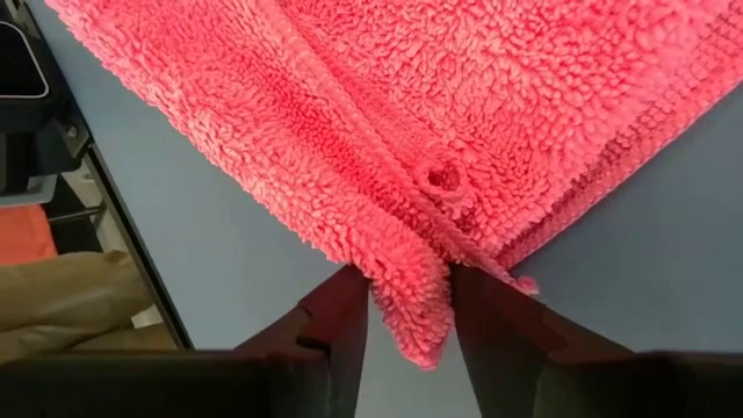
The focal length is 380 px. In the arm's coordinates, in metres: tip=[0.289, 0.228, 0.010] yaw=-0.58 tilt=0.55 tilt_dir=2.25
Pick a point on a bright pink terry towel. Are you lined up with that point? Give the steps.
Bright pink terry towel: at (426, 125)
Spot straight below the gripper: (408, 274)
Offset right in the picture ~ 0.003 m
Offset up in the picture ~ 0.043 m
Picture right, in the arm's axes = (cos(yaw), sin(yaw)) = (cos(-0.58), sin(-0.58)) = (0.836, -0.548)
Picture up, in the arm's axes = (-sin(yaw), cos(yaw)) = (0.548, 0.836)
Move = offset right * picture right + offset up * picture up = 0.003 * (0.836, -0.548) + 0.043 * (0.548, 0.836) = (0.026, 0.034) m
Goal = tip + move = (0.289, 0.228) + (0.026, 0.034) = (0.315, 0.262) m
Length of the move = sqrt(0.026**2 + 0.034**2) = 0.043 m
Lined up (within 0.02 m)? 0.043 >= 0.02, so no
